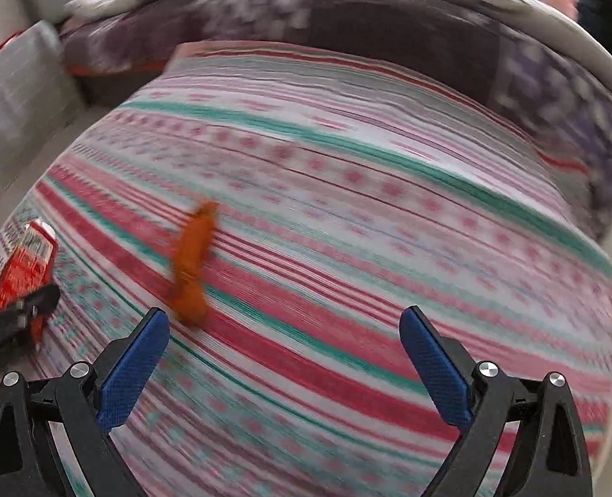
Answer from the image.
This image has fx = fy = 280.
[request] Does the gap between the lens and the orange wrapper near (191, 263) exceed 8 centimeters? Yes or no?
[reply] Yes.
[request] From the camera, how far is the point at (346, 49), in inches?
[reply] Around 11.9 inches.
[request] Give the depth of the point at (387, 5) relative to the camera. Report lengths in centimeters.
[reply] About 25.2 centimeters.
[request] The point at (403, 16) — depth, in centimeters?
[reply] Somewhere near 25.0 centimeters.
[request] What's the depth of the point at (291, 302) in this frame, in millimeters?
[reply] Depth: 156 millimeters.
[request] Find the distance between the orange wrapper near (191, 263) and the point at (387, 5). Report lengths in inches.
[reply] It's about 14.7 inches.
